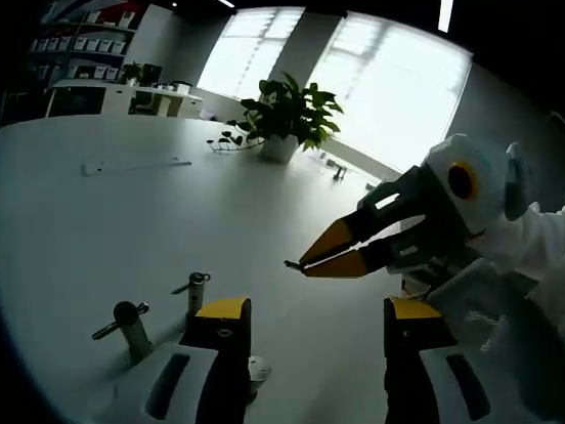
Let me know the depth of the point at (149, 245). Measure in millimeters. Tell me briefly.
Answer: Estimated at 243 mm.
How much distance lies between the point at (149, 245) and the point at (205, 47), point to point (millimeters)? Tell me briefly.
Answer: Close to 4710 mm.
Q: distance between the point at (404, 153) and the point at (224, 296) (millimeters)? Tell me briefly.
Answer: Roughly 2337 mm.
